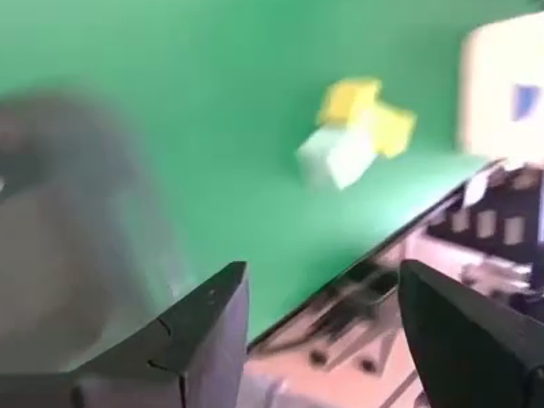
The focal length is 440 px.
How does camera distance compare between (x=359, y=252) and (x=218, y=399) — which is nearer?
(x=218, y=399)

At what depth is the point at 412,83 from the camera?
37.3 centimetres

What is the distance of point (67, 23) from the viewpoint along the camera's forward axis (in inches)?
7.60

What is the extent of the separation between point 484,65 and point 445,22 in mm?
61

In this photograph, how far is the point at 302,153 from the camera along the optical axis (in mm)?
304

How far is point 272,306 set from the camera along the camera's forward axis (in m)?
0.32

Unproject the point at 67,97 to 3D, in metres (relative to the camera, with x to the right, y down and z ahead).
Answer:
(-0.092, -0.048, 0.200)

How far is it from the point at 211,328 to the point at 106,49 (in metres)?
0.18

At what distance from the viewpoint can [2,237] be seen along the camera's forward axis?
0.20 m

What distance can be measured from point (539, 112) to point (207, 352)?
0.47 m

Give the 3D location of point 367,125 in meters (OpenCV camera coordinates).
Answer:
(0.067, -0.054, 0.305)

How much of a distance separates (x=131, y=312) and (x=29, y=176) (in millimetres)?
92

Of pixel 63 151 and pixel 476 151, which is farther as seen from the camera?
pixel 476 151

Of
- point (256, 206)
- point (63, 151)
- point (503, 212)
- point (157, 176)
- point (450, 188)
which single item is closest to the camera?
point (63, 151)

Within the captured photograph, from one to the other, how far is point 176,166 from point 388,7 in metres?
0.21

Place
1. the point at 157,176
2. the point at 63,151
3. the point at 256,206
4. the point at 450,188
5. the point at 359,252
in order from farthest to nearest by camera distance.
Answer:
the point at 450,188 → the point at 359,252 → the point at 256,206 → the point at 157,176 → the point at 63,151

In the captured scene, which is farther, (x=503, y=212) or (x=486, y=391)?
(x=503, y=212)

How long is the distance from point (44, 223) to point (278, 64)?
0.16m

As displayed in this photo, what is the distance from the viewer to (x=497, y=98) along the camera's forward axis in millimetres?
405

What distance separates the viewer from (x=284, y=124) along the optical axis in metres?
0.29

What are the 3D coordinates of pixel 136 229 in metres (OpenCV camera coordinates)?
(-0.072, 0.013, 0.237)

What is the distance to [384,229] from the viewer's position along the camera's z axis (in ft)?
1.29

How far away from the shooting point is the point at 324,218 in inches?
13.26
